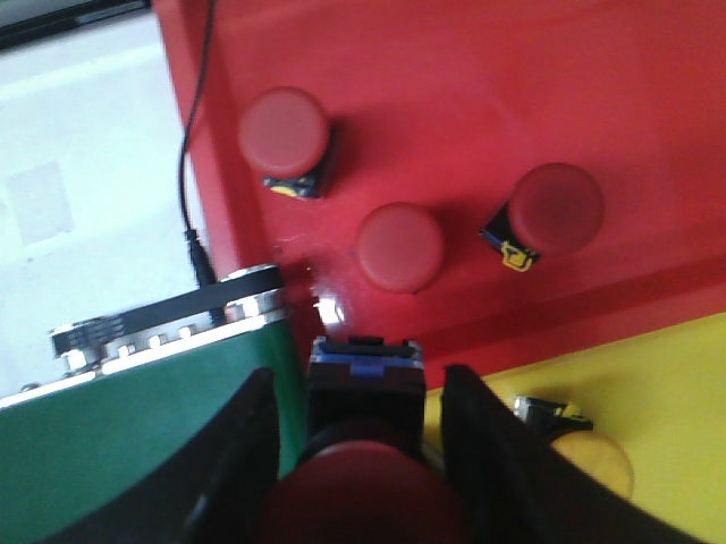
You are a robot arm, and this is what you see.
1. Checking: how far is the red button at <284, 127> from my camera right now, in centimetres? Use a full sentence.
The red button at <284, 127> has a depth from the camera of 23.6 centimetres.
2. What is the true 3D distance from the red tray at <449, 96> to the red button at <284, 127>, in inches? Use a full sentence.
As the crow flies, the red tray at <449, 96> to the red button at <284, 127> is 4.6 inches.
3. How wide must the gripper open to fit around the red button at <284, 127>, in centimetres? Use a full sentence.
The real-world width of the red button at <284, 127> is close to 3.8 centimetres.
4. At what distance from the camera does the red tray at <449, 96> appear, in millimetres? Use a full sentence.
In camera coordinates, the red tray at <449, 96> has a depth of 310 millimetres.
